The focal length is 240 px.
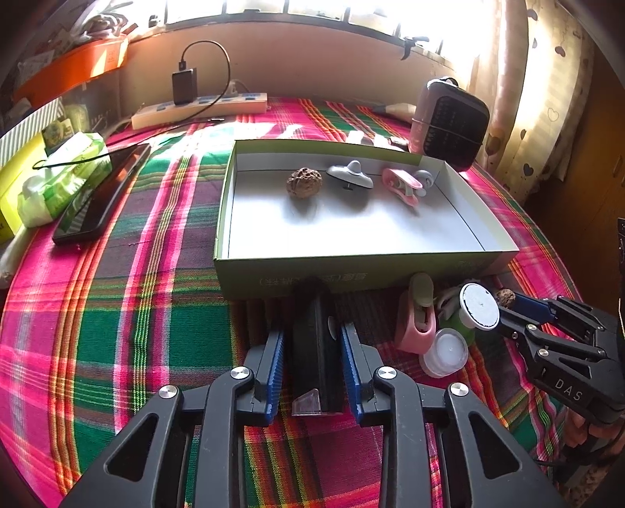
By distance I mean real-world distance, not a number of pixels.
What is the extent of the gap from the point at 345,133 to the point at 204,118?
0.768 ft

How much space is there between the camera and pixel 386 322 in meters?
0.141

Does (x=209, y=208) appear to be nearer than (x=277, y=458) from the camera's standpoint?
No

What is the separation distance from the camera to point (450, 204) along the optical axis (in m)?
0.241

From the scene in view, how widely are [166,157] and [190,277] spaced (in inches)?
7.36

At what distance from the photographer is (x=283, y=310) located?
0.447ft

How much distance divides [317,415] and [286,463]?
33mm

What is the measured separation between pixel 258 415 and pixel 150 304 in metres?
0.104

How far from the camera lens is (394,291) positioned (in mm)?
156

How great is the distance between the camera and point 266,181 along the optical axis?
20.9 centimetres

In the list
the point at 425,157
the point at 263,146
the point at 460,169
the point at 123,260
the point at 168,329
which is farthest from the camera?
the point at 460,169

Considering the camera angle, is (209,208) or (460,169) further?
(460,169)

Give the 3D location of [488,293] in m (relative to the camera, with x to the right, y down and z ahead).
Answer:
(0.116, 0.018, 0.128)

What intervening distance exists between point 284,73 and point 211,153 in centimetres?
36.4

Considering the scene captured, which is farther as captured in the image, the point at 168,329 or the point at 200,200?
the point at 200,200

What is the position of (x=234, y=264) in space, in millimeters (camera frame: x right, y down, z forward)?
(-37, 0, 111)

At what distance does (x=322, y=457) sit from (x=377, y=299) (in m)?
0.100

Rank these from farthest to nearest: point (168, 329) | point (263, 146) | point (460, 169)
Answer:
point (460, 169), point (263, 146), point (168, 329)

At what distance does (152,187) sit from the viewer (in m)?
0.191

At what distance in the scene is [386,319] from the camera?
0.143m

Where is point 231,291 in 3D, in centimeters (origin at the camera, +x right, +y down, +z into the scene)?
(-4.4, 1.4, 12.7)

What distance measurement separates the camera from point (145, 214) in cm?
16.9

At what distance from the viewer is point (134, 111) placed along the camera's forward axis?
367 mm
